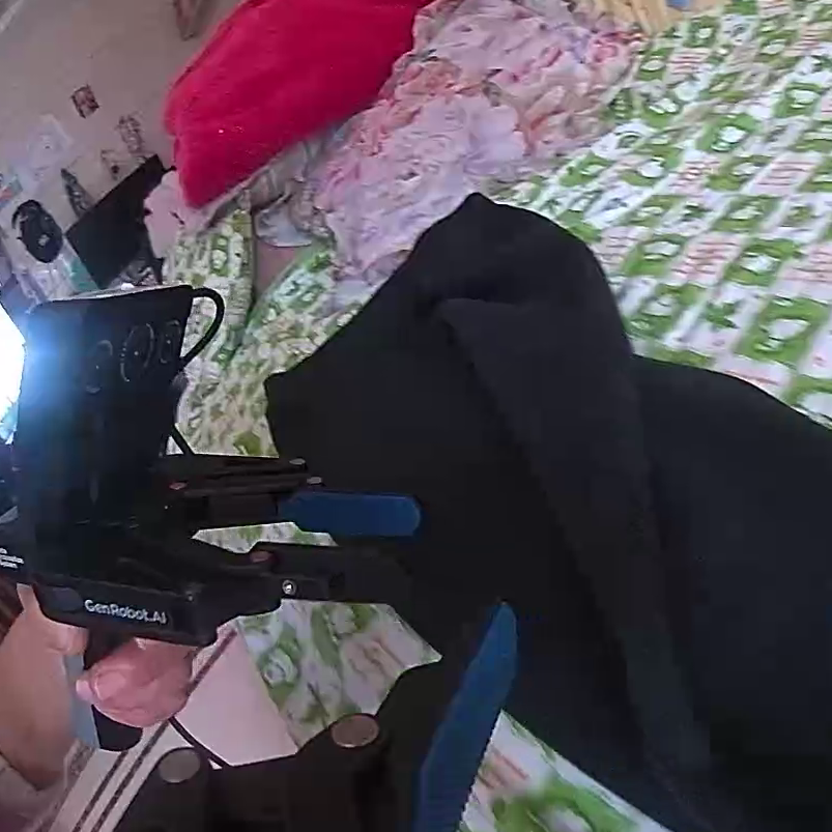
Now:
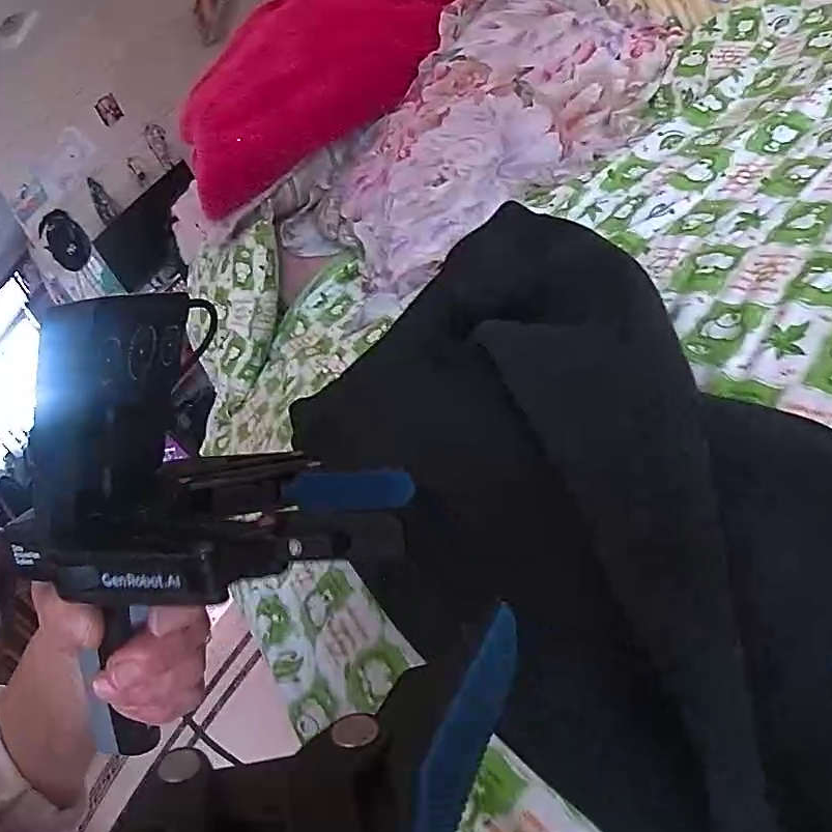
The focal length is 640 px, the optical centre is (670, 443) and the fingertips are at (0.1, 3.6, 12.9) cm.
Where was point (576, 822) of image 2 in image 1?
[518, 736]
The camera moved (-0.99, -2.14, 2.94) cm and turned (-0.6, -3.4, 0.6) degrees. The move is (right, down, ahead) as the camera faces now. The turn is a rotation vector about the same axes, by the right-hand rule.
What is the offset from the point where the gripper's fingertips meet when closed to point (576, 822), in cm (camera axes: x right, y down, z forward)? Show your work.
In image 1: (518, 736)
Lens distortion: too large to triangulate
Depth by eye ≈ 18.3 cm
Right of the camera ≈ -3.1 cm
Down from the camera ≈ 12.5 cm
From the fingertips = (right, down, depth) - fingertips = (-3.1, 12.5, 18.3) - (0.1, 3.6, 12.9) = (-3.2, 8.9, 5.4) cm
Would the fingertips close on that exact spot? no
